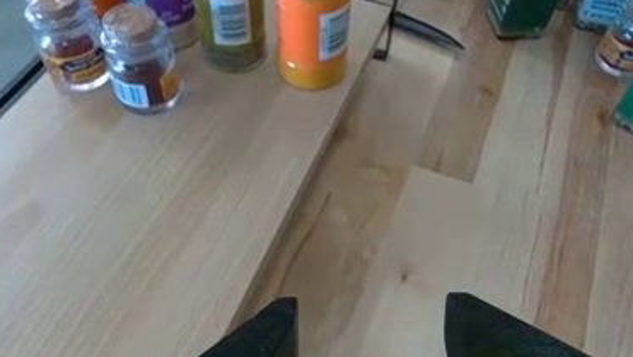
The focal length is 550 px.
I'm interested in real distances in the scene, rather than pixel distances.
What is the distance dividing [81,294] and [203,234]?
0.069m

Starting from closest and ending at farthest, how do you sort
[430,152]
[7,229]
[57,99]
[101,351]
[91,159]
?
[101,351] < [7,229] < [91,159] < [57,99] < [430,152]

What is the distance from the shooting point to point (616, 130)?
0.424m

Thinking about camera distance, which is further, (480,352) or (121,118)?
(121,118)

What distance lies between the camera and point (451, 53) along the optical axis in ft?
1.551

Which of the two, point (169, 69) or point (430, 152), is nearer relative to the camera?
point (169, 69)

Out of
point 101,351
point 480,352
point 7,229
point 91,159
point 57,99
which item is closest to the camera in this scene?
point 480,352

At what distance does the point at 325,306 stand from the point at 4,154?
0.212 m

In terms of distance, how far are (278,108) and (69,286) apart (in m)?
0.166

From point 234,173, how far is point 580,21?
0.356 metres

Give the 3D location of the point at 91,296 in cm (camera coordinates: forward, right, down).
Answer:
(27.6, -11.4, 6.0)

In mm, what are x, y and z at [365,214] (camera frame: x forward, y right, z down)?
(368, 33, 24)

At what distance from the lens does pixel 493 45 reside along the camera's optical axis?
48.2cm

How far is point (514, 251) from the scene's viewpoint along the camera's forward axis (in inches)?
13.87

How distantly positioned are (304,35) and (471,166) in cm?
15.1

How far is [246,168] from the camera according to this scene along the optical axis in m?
0.331

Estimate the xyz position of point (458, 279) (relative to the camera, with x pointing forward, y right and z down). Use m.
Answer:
(0.339, 0.088, 0.063)

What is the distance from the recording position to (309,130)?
351mm

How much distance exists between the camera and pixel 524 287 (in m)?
0.336

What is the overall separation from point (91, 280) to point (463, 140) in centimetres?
27.2

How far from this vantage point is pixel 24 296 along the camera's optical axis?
274 millimetres

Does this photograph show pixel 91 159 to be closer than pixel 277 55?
Yes

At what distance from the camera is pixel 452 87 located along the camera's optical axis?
44.7 centimetres
